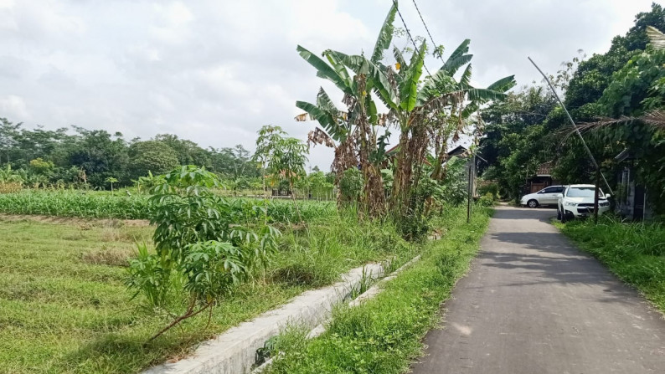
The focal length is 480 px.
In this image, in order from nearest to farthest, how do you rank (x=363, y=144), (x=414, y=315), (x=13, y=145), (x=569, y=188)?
(x=414, y=315)
(x=363, y=144)
(x=569, y=188)
(x=13, y=145)

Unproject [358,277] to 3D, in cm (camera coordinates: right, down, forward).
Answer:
(42, 150, 789)

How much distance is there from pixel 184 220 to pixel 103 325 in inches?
72.9

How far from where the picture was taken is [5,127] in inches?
2832

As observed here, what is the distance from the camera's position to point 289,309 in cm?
553

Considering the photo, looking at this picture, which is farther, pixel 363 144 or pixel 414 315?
pixel 363 144

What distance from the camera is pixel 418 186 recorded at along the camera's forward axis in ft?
44.9

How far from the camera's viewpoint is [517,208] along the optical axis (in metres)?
32.1

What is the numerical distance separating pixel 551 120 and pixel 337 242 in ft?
79.1

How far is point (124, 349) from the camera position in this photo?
395 cm

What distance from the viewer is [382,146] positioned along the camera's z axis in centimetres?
1336

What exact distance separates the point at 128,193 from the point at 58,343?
63.0 ft

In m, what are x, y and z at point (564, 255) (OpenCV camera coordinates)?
(5.44, 1.61, 11.15)

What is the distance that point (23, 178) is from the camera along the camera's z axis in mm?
37719

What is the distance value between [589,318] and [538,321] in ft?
2.35

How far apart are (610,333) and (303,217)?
11244 millimetres

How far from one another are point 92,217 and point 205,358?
18.2 meters

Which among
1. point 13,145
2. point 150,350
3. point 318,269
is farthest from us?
point 13,145

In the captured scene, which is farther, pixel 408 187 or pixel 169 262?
pixel 408 187

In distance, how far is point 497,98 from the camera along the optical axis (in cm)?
1365

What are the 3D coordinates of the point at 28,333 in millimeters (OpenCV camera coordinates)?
(-2956, 1423, 4621)

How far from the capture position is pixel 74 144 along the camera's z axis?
7281 centimetres

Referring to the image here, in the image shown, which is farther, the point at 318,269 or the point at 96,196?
the point at 96,196
